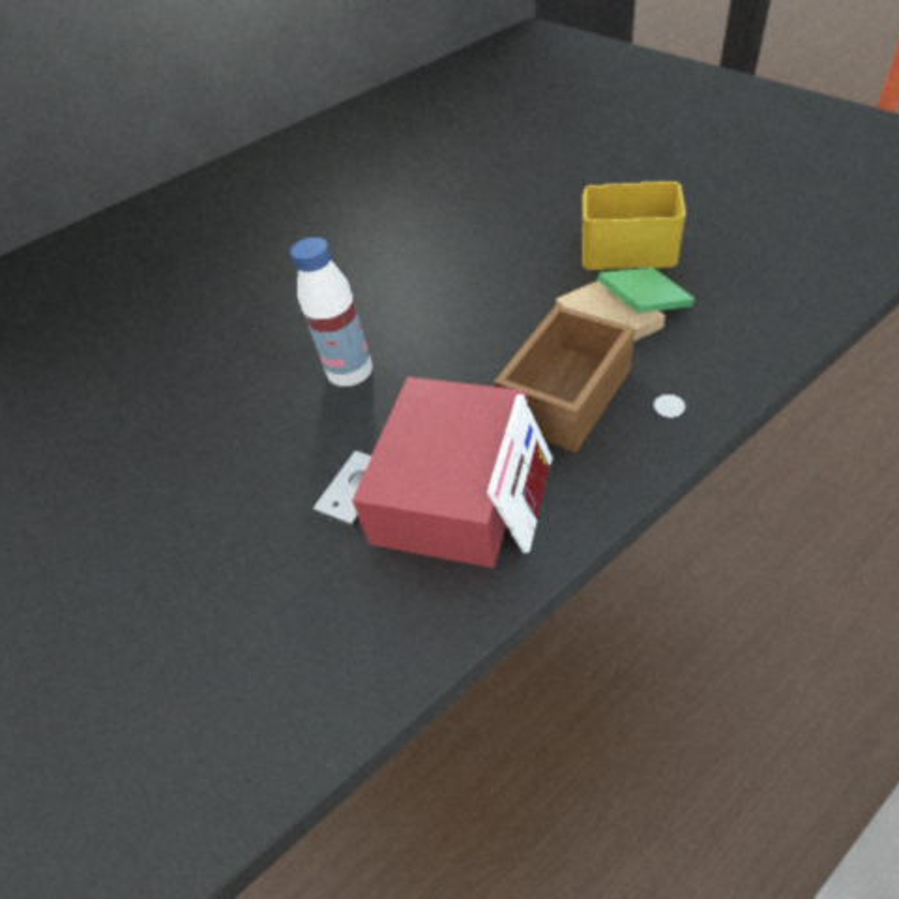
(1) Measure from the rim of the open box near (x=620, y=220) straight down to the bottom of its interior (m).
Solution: 0.055
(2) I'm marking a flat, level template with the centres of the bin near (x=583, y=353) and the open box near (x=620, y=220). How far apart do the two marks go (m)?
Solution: 0.229
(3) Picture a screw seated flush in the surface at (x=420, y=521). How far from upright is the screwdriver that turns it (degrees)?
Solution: 89
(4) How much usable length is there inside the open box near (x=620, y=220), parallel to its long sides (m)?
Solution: 0.093
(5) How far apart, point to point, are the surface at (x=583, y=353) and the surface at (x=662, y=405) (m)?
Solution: 0.089
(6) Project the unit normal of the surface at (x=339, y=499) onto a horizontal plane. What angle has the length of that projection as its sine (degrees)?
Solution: 1
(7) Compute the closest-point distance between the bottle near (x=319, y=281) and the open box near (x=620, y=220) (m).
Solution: 0.251
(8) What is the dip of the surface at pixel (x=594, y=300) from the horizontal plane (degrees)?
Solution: 0
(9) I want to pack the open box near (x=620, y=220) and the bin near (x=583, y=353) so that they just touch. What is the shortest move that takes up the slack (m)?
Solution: 0.125
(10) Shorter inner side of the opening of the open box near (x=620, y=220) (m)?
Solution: 0.064
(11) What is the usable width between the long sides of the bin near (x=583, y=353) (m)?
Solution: 0.061
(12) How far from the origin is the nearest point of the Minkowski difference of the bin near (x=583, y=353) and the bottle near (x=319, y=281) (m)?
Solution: 0.143
